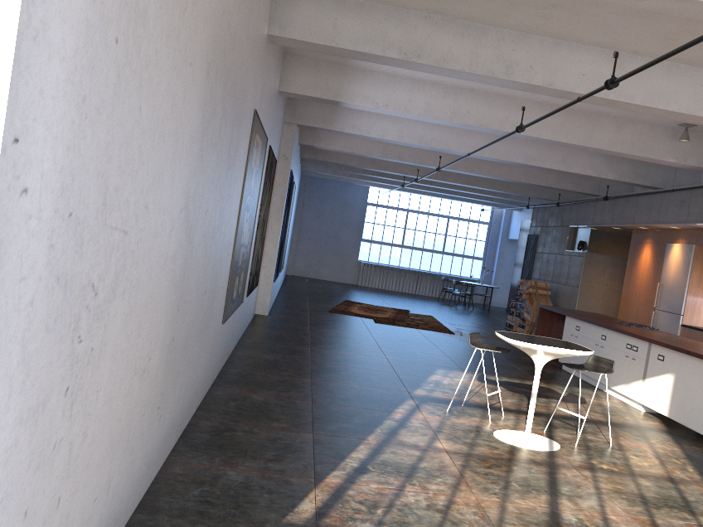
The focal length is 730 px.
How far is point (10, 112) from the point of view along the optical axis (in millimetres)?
1630

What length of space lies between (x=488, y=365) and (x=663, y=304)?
4078mm

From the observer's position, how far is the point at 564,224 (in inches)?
694

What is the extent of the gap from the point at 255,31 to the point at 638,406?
6690 millimetres

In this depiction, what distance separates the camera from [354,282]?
2646cm

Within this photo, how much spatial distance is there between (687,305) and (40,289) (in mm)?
12393

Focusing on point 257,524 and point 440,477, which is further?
point 440,477

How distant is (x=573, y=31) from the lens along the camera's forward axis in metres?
7.16

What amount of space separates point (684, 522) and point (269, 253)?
9.30m

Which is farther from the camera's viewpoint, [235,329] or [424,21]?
[235,329]

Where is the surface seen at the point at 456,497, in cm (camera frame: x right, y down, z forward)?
(70, 157, 487)

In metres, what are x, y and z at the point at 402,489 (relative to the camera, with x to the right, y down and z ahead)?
(0.34, 1.51, 4.88)

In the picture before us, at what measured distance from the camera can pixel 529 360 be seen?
12.7 m

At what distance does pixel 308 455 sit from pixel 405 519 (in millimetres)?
1193

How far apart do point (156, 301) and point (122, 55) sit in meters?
1.51

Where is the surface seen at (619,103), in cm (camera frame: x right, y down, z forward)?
(284, -170, 766)

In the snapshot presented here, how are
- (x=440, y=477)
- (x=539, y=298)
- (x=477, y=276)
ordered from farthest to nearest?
(x=477, y=276) > (x=539, y=298) > (x=440, y=477)

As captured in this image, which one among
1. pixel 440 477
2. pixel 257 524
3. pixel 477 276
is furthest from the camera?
pixel 477 276

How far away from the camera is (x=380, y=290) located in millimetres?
25462

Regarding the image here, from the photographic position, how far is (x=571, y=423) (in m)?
7.81

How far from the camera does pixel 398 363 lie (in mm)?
10151

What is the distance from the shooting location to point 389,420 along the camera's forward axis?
266 inches

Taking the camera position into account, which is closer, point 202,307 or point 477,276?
point 202,307
